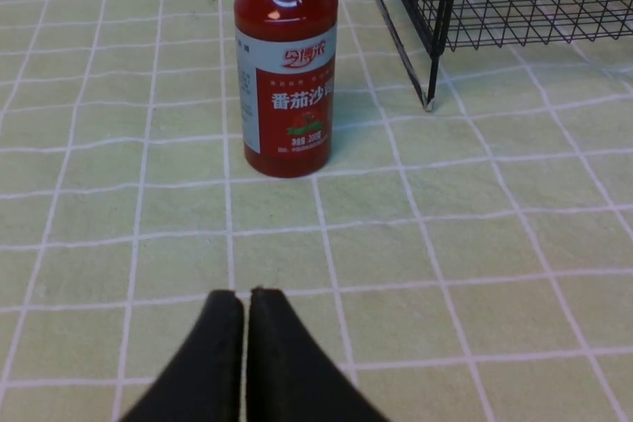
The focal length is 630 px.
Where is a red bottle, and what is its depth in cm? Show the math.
Position in the image: (286, 0)
Edge pixels: (237, 49), (335, 49)
Apparent size = 335 - 237 = 98 px
Real size ≈ 4.9 cm
Depth = focal length · real size / apparent size = 630 · 4.9 / 98 = 31.5 cm
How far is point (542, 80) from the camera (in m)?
0.403
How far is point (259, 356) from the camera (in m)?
0.094
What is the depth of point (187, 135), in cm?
38.5
